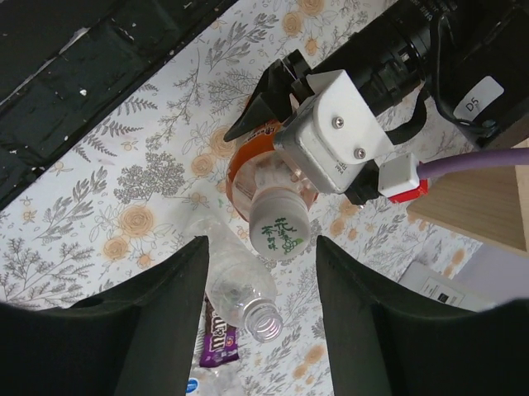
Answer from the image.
**Would a 7 cm slot accommodate the white cap widthwise? (Y/N)**
Y

**What distance separates the bottle at x=273, y=195 from the camera in centimeters?**
About 16.2 cm

